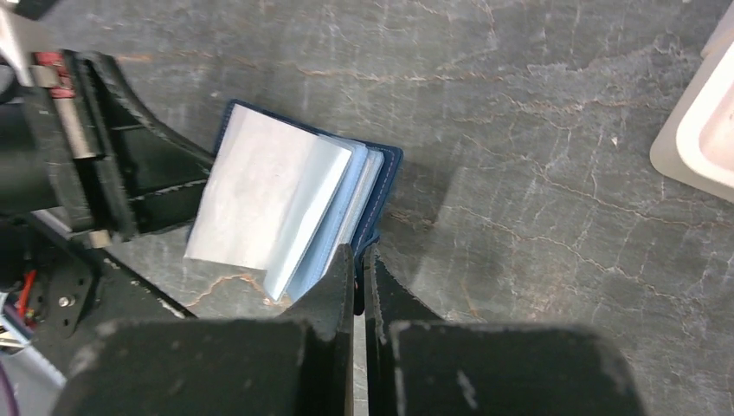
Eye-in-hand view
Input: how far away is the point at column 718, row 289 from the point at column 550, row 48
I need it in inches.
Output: approx. 5.8 inches
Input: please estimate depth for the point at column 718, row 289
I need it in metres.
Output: approx. 0.179 metres
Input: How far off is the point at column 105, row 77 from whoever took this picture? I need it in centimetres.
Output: approx. 18.6 centimetres
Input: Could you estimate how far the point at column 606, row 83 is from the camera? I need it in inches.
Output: approx. 7.8 inches
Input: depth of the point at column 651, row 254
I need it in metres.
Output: approx. 0.188 metres
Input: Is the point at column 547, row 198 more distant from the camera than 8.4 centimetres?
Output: yep
